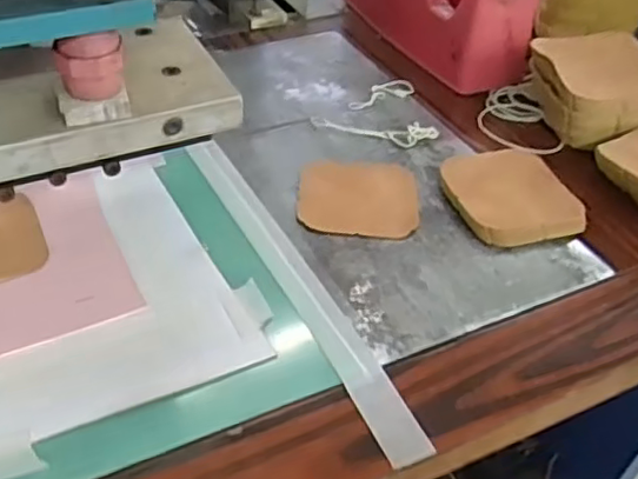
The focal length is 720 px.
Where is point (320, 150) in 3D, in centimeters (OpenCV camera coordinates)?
(0.0, -6.5, 52.6)

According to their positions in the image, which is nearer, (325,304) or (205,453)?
(205,453)

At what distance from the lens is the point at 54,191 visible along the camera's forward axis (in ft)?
1.497

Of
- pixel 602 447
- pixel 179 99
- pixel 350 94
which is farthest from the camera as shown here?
pixel 602 447

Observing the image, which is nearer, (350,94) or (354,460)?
(354,460)

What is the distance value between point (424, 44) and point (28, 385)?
431mm

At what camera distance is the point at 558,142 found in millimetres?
557

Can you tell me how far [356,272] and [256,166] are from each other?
0.397 feet

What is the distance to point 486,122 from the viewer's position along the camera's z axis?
1.879 ft

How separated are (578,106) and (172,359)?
0.338 metres

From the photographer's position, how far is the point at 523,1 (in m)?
0.572

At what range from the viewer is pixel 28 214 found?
44.1 centimetres

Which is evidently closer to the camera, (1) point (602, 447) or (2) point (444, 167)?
(2) point (444, 167)

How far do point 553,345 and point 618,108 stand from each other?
206 millimetres

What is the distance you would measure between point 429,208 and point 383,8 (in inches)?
10.57

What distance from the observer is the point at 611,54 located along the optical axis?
547mm

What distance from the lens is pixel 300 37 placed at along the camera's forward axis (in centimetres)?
66.1

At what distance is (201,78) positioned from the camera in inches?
14.96

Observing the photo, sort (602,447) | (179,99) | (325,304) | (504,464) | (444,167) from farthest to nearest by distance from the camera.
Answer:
(504,464)
(602,447)
(444,167)
(325,304)
(179,99)

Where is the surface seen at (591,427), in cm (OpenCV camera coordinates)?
(32.5, 22.6, 87.9)

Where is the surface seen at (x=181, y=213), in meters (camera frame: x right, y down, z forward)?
(-0.089, -0.017, 0.458)

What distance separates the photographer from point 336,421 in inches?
14.11

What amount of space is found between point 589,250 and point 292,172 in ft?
0.659
